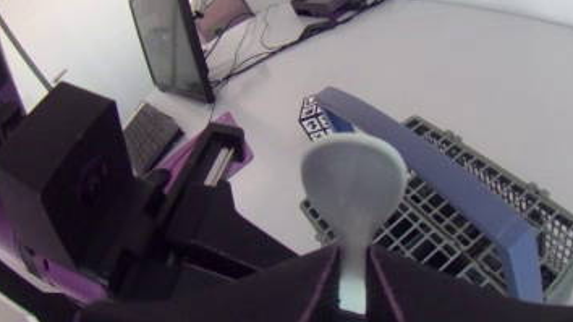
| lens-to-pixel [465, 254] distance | 22.7 cm |
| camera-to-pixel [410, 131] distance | 19.6 cm |
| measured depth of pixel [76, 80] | 233.3 cm |
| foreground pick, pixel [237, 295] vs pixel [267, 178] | pixel [237, 295] |
